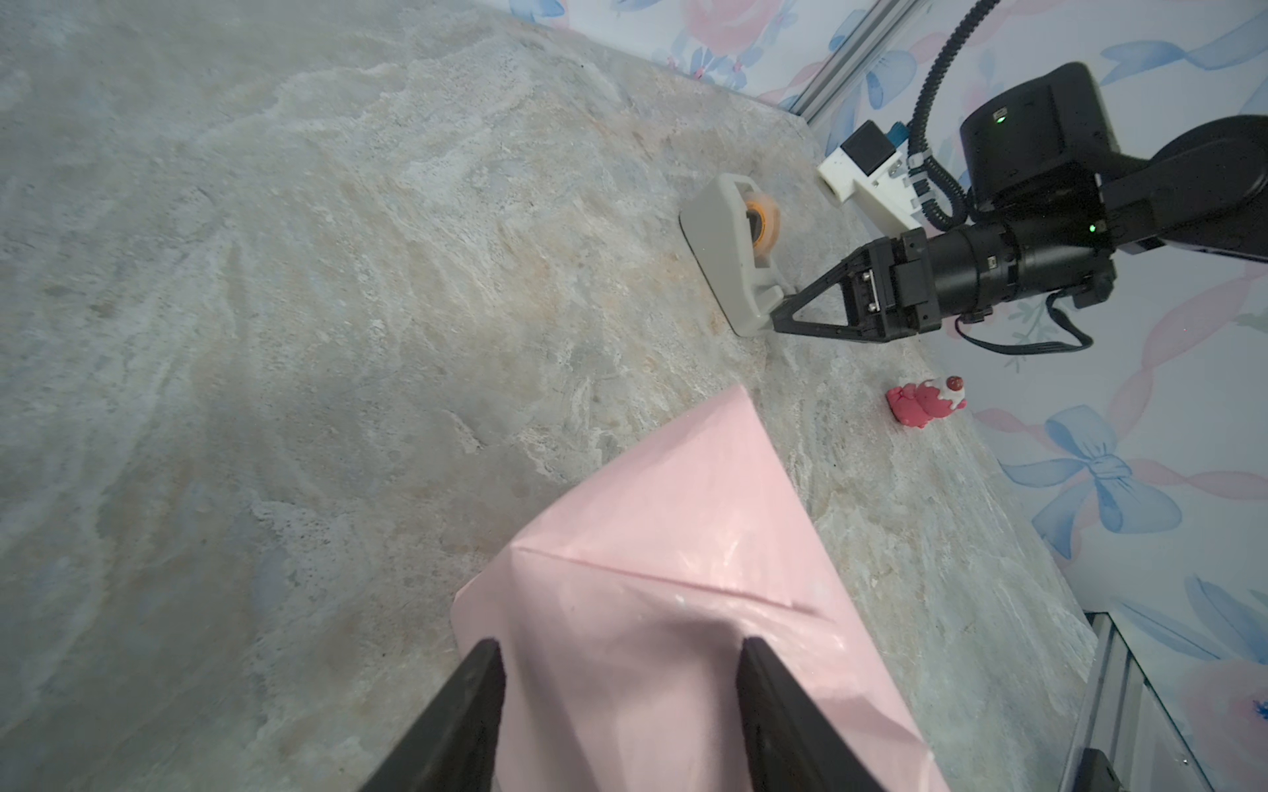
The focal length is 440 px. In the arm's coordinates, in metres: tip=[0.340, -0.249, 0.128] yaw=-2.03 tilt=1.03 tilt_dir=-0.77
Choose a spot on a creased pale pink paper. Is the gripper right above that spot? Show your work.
Creased pale pink paper: at (675, 559)
Spot straight below the gripper: (617, 663)
Gap right in the image ~ 0.012 m
Gap up in the image ~ 0.021 m
Image right, in the arm's axes = (cos(yaw), sin(yaw)) = (cos(-2.03), sin(-2.03)) = (-0.443, -0.896)
Image up, in the arm's axes = (-sin(yaw), cos(yaw)) = (0.896, -0.443)
Move = gap right * image right + gap up * image up = 0.012 * (-0.443, -0.896) + 0.021 * (0.896, -0.443) = (0.014, -0.020) m
New position = tip + move = (0.340, -0.249) + (0.014, -0.020) = (0.354, -0.269) m
Distance to move = sqrt(0.014**2 + (-0.020)**2) = 0.024 m
Lined up (within 0.02 m)? 0.024 >= 0.02, so no
